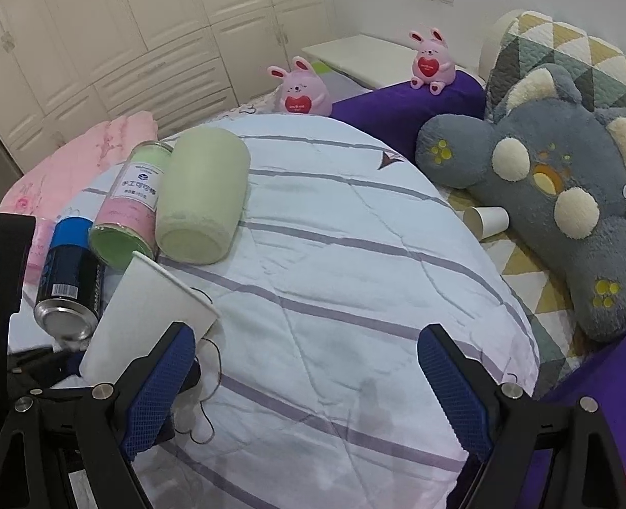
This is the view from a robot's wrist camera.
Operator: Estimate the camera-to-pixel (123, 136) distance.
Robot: 1.078 m.
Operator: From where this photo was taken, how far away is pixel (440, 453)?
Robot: 0.134 m.
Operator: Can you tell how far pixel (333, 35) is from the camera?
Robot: 1.695 m.
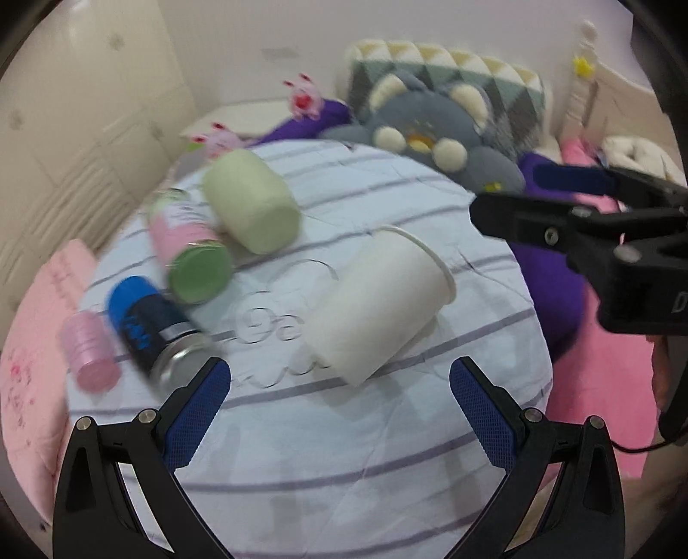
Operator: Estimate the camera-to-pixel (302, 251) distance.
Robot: 0.241 m.
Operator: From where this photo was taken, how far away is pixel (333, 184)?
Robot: 0.291 m.
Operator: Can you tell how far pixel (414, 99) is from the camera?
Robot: 0.596 m.
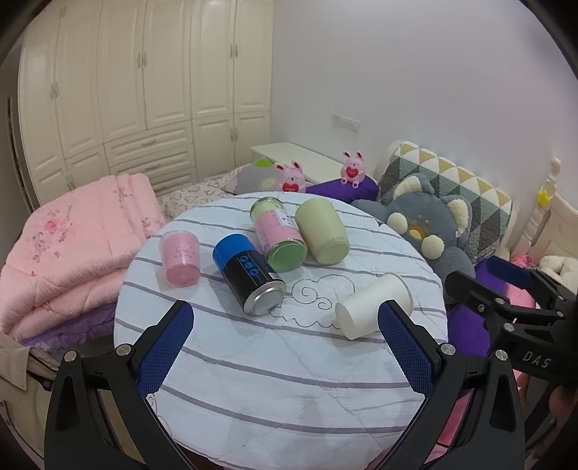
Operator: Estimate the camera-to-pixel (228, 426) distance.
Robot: 0.163 m.
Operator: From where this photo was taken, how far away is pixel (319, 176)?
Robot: 1.279 m.
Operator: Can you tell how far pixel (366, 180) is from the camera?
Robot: 1.000 m.
